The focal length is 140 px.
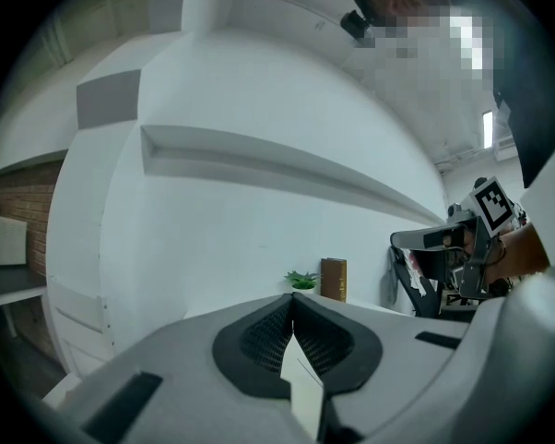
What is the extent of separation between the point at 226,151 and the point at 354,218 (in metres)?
0.88

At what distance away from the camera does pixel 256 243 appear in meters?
0.64

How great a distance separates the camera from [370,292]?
83.4cm

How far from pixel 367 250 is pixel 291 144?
33.82 inches

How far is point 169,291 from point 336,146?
1101 millimetres

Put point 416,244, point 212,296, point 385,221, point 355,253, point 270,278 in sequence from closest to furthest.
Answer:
point 416,244
point 212,296
point 270,278
point 355,253
point 385,221

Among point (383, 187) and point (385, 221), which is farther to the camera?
point (385, 221)

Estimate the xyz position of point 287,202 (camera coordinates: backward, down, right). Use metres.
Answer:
(-0.724, -0.102, 0.051)

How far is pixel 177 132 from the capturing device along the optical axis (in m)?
0.47

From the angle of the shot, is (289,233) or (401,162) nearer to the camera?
(289,233)

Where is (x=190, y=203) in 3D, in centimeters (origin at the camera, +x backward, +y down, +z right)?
(-56.9, -8.3, -38.9)

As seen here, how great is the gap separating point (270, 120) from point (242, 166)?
263 millimetres

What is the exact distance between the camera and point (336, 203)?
33.01 inches

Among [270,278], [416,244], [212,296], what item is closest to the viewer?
[416,244]

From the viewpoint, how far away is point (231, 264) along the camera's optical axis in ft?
1.93

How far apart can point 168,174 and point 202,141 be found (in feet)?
0.73

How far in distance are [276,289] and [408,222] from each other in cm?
161.7

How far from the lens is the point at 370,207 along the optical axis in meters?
0.96

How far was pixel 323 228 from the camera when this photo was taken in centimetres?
77.5

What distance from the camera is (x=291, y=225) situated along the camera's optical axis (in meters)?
0.71

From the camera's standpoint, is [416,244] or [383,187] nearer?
[416,244]

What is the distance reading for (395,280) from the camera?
34.65 inches

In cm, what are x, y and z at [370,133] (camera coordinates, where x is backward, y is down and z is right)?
(-90.1, -74.4, 75.6)
